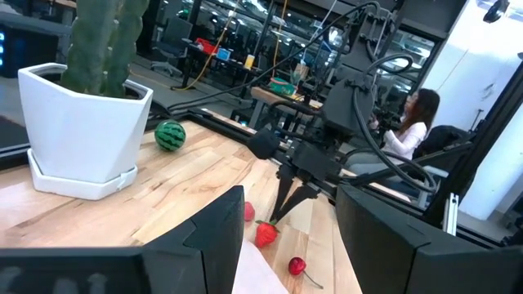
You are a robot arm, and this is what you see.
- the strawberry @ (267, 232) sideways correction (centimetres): 0.6 left
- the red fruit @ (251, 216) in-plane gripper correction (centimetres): 3.2 left and 19.4 down
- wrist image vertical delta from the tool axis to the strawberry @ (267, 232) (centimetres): 18.7 down
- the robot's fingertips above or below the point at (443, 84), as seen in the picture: below
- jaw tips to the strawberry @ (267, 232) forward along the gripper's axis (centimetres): 22.0
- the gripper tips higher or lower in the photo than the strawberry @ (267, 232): higher
